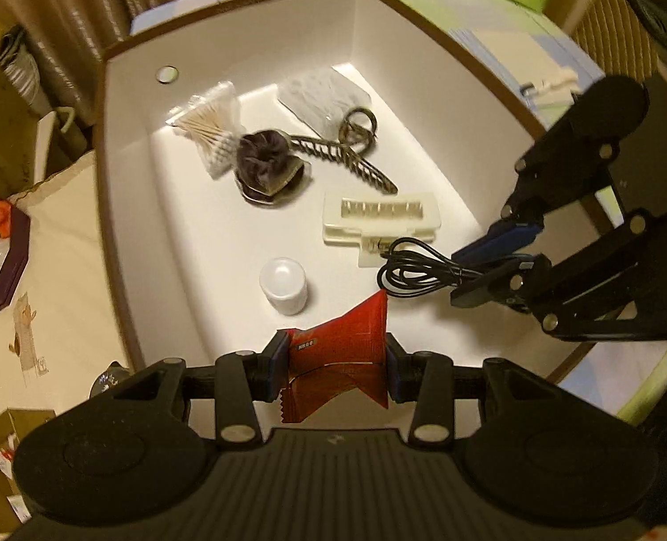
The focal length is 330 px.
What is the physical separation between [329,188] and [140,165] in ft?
0.517

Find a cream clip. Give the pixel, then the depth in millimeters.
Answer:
[382, 223], 234 millimeters

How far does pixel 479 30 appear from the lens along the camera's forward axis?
37.9 centimetres

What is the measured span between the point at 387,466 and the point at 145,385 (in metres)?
0.067

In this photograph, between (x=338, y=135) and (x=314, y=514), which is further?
(x=338, y=135)

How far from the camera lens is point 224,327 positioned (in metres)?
0.227

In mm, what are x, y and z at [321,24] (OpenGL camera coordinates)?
(-12, 241, -257)

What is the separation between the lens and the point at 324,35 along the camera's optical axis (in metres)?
0.272

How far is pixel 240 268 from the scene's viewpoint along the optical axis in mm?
242

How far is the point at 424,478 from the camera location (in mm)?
49

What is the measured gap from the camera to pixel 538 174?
0.142 metres

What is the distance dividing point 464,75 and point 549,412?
0.220 m

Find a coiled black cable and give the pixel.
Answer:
(419,272)

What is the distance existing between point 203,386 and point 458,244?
226 mm

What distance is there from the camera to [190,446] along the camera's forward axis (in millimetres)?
54

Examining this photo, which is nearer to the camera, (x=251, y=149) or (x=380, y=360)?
(x=380, y=360)

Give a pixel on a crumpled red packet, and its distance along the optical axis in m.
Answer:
[337, 354], 0.119 m

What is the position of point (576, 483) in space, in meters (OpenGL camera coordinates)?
(0.044, -0.039, -0.038)

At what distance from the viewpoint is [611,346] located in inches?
9.07

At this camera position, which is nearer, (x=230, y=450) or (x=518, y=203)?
(x=230, y=450)
